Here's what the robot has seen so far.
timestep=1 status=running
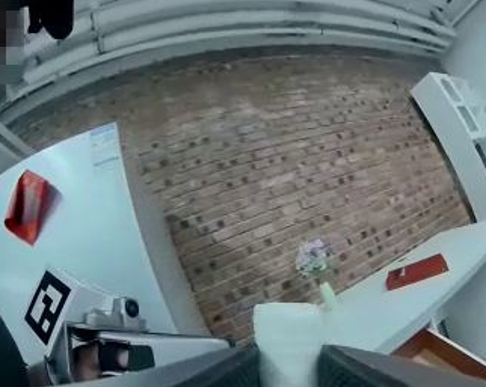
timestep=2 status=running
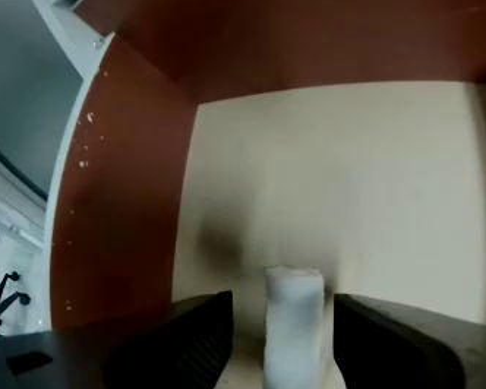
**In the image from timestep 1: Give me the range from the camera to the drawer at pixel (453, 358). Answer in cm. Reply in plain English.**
That's 41.5 cm.

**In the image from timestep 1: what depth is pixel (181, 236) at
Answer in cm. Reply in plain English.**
Looks like 113.6 cm.

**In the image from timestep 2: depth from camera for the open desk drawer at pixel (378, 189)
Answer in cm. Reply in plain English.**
Somewhere near 14.1 cm.

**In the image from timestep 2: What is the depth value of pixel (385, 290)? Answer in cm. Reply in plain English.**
12.7 cm or so.

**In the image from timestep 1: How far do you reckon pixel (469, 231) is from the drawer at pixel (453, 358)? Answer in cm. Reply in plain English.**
~87.9 cm

